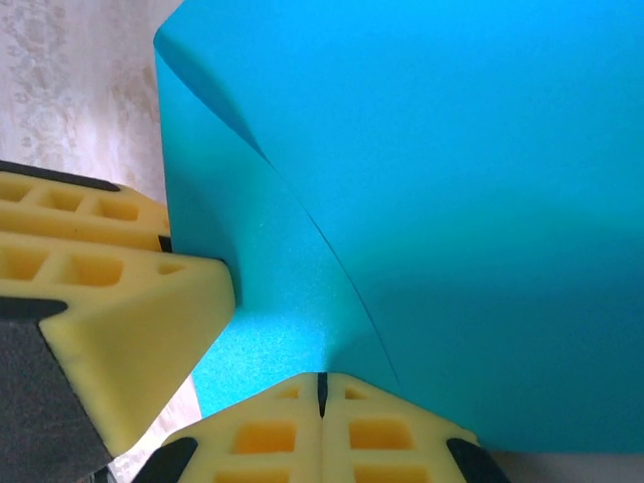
Operator: What depth would a depth sensor at the camera report for the sheet at (453, 181) in centimeters?
Robot: 5.9
Operator: Camera-to-pixel (37, 43) range in centimeters?
Robot: 26.4
Operator: From the camera's point of view, which is nearer: pixel (480, 373) or pixel (258, 345)?
Robot: pixel (480, 373)
Operator: Estimate the distance that separates the sheet at (453, 181) and pixel (387, 368). In centimeters, please.
Robot: 3.9
